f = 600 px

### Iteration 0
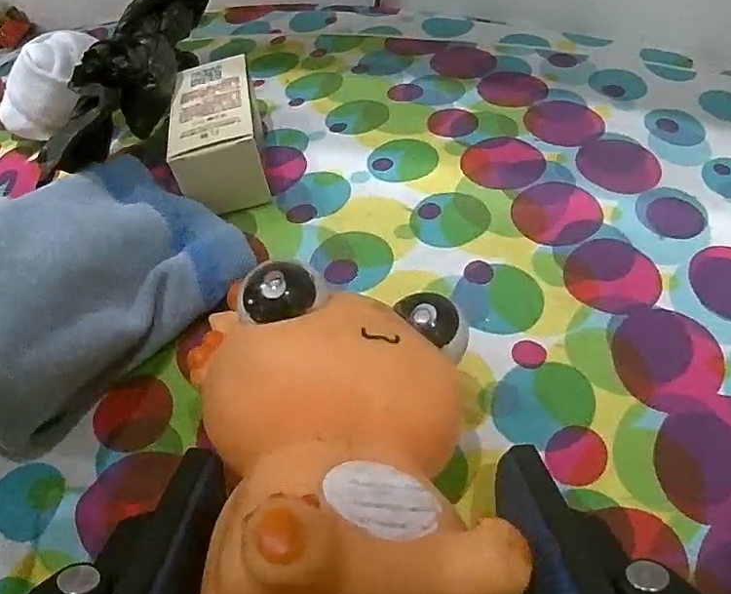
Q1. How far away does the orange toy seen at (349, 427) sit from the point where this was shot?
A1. about 9.4 centimetres

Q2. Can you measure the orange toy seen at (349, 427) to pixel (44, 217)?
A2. about 10.5 centimetres

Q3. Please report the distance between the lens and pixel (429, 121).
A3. about 21.3 centimetres


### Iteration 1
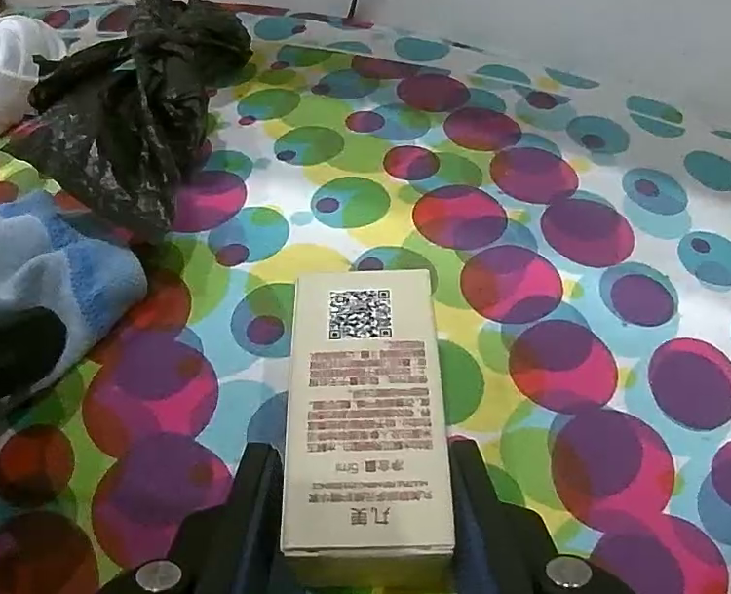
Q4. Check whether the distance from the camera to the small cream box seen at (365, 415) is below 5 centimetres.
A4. no

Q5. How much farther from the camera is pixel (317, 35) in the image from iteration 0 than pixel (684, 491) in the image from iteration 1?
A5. 15.4 centimetres

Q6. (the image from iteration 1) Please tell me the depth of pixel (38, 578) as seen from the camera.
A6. about 10.9 centimetres


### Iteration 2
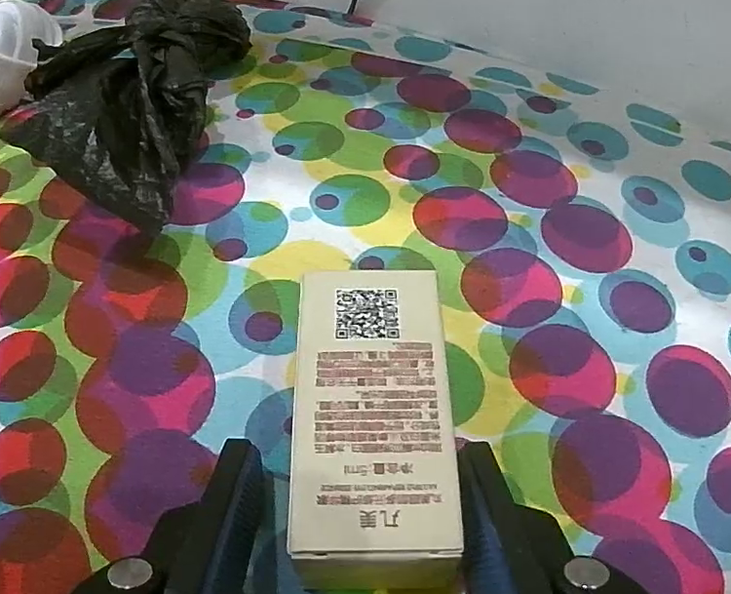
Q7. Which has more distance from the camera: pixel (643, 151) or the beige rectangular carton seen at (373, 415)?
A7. pixel (643, 151)

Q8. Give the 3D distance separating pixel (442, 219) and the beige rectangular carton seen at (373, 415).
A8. about 8.8 centimetres

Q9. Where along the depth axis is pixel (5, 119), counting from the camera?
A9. about 21.3 centimetres

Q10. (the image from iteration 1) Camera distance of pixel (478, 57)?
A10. about 24.1 centimetres

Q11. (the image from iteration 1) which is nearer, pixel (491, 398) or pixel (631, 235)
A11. pixel (491, 398)


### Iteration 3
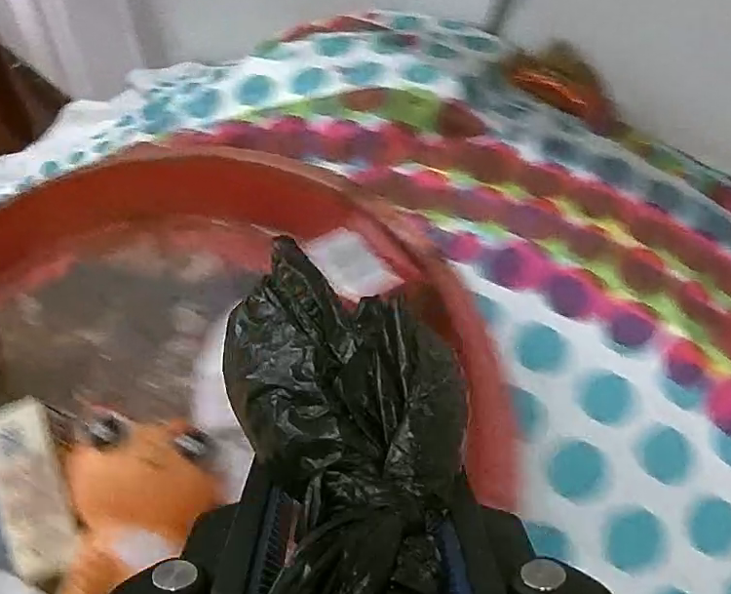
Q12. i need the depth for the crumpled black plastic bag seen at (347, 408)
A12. about 10.4 centimetres

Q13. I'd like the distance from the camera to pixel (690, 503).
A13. about 19.1 centimetres

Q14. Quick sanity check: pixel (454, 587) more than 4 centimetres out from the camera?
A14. yes

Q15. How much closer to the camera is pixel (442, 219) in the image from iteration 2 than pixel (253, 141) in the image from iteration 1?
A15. 2.9 centimetres

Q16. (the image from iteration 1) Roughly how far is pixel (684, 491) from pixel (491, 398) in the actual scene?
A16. about 5.2 centimetres

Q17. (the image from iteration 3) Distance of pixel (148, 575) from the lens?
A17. about 7.6 centimetres

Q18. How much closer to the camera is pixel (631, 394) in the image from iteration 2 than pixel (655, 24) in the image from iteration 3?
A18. 15.3 centimetres

